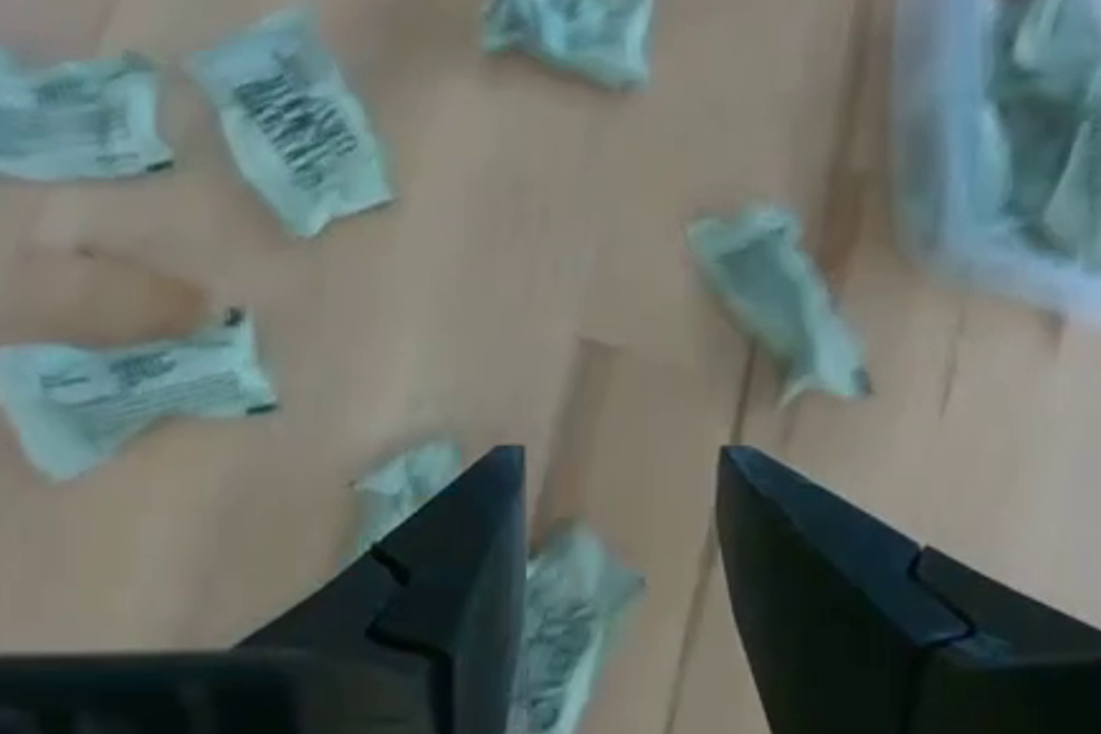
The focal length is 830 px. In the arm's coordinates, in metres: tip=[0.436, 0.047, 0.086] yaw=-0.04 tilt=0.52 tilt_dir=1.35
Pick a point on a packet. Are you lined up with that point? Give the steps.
Packet: at (565, 616)
Spot straight below the gripper: (564, 487)
Offset right in the picture ≈ -0.001 m
Offset up in the picture ≈ -0.029 m
Picture right, in the arm's axes = (cos(yaw), sin(yaw)) = (cos(-0.04), sin(-0.04)) = (0.999, -0.040)
Picture up, in the arm's axes = (-sin(yaw), cos(yaw)) = (0.040, 0.999)
Move = offset right · picture right + offset up · picture up = -0.001 · (0.999, -0.040) + (-0.029) · (0.040, 0.999) = (-0.002, -0.029) m
Target = tip + move = (0.436, 0.047) + (-0.002, -0.029) = (0.434, 0.018) m
Length of the move = √((-0.002)² + (-0.029)²) = 0.029 m
Lined up (within 0.02 m)? 0.029 ≥ 0.02, so no
